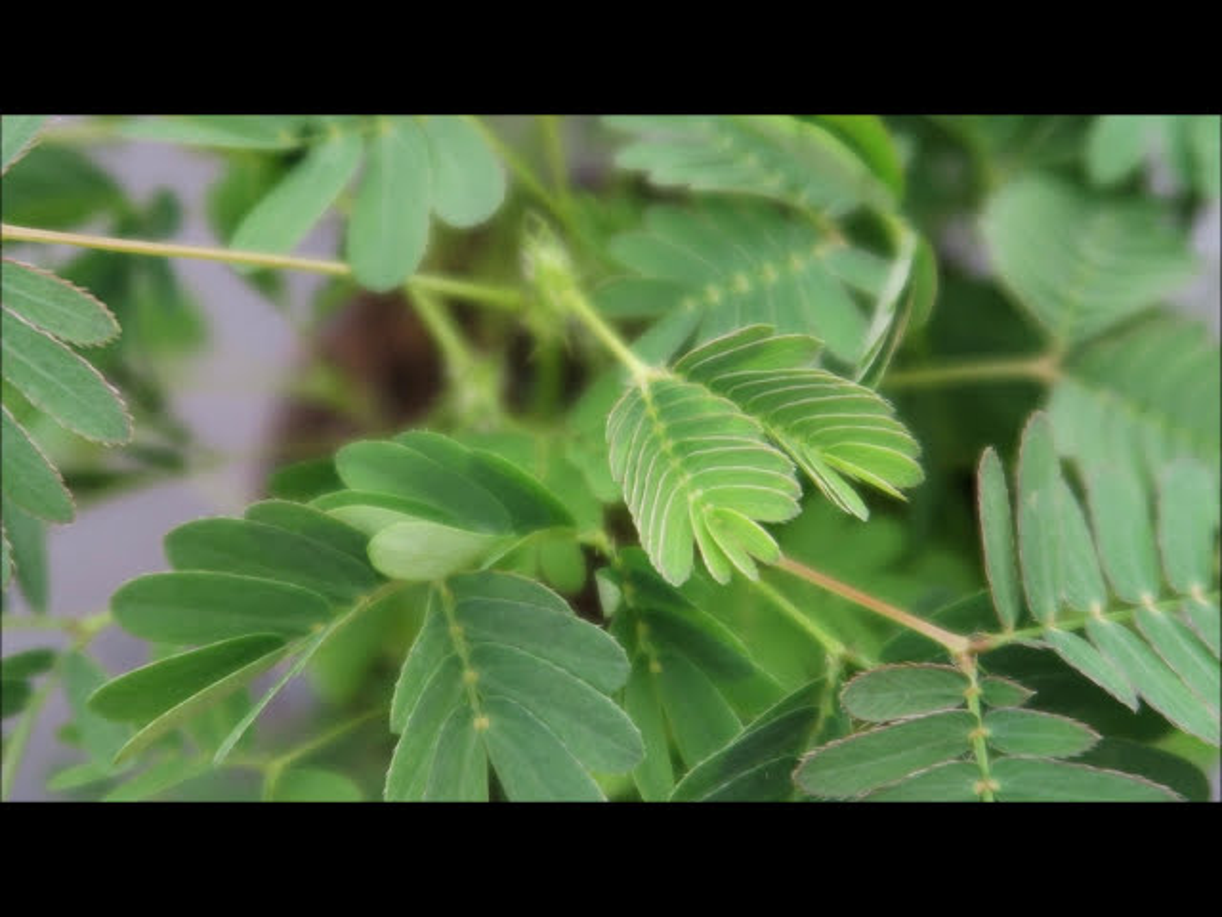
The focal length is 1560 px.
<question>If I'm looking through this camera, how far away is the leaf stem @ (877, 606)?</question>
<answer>9.1 cm</answer>
